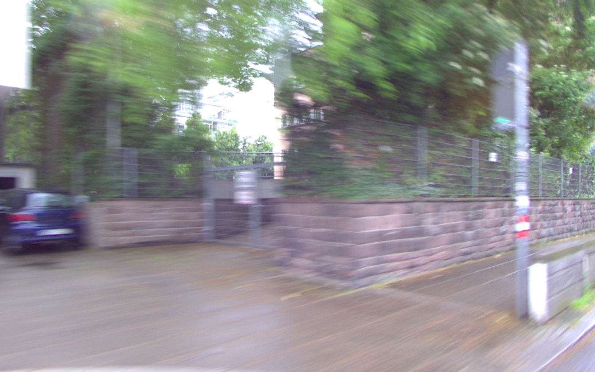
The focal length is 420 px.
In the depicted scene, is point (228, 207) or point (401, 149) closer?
point (401, 149)

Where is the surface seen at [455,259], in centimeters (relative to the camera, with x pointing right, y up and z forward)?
(328, -147, 910)

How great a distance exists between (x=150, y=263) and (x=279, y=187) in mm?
3077

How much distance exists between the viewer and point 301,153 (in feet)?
25.1

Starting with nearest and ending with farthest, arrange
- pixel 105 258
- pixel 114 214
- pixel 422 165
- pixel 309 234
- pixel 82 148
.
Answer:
pixel 309 234 → pixel 422 165 → pixel 105 258 → pixel 114 214 → pixel 82 148

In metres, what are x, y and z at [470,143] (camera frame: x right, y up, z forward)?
(3.75, 0.88, 9.59)

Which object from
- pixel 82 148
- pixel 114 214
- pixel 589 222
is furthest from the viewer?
pixel 589 222

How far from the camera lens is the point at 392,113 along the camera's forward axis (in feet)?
24.7

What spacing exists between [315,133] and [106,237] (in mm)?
6165

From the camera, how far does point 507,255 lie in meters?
10.7

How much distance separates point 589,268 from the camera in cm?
651

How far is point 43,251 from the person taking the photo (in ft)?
32.6

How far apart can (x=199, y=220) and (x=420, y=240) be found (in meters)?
6.51

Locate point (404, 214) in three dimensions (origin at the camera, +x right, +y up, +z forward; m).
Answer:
(1.85, -0.48, 7.55)

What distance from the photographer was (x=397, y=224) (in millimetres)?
7389

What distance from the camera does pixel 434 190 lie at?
8.30 metres

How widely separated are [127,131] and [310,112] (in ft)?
18.1

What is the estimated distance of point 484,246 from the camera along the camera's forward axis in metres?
10.1

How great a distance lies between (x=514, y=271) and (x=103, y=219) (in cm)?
919

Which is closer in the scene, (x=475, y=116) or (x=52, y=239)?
(x=52, y=239)

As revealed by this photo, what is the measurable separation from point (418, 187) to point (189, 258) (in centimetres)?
491

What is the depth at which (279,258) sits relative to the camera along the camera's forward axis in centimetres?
787

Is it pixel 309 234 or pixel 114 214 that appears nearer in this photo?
pixel 309 234
